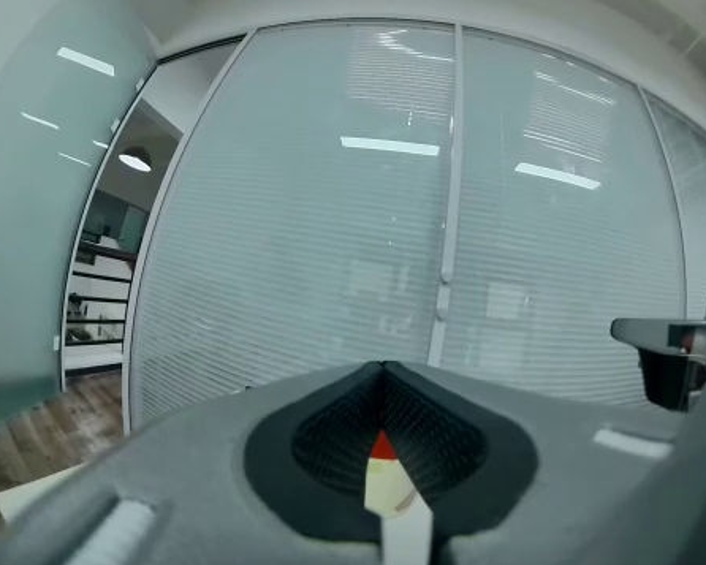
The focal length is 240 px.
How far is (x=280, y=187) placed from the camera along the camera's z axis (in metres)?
0.729

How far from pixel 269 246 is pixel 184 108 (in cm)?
122.2

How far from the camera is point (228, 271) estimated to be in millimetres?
736

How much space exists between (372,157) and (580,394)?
3.316ft

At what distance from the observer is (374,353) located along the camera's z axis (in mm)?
649

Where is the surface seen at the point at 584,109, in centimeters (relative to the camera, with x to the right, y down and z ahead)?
(94.2, -69.0, 54.7)

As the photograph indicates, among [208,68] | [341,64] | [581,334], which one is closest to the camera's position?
[581,334]

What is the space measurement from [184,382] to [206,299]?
30.8cm

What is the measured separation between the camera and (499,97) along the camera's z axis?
0.621 m

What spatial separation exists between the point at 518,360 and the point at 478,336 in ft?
0.471

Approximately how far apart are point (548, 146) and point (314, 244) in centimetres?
87.4

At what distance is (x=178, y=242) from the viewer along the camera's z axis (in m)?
0.781

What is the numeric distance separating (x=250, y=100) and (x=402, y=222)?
81.8 centimetres

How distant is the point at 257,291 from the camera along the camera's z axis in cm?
71.5

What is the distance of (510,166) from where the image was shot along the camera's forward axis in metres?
0.606

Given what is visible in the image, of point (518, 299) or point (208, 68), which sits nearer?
point (518, 299)

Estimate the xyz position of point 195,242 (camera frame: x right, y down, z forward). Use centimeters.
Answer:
(-55.4, -12.4, 76.6)

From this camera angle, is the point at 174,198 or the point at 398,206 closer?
the point at 398,206

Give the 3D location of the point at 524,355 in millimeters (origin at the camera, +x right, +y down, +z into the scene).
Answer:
(478, 223, 571)

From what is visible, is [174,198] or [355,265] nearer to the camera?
[355,265]

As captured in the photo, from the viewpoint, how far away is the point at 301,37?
0.791 metres

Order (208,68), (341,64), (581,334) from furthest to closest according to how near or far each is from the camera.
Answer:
(208,68) → (341,64) → (581,334)

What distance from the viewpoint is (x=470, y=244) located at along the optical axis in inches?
24.33
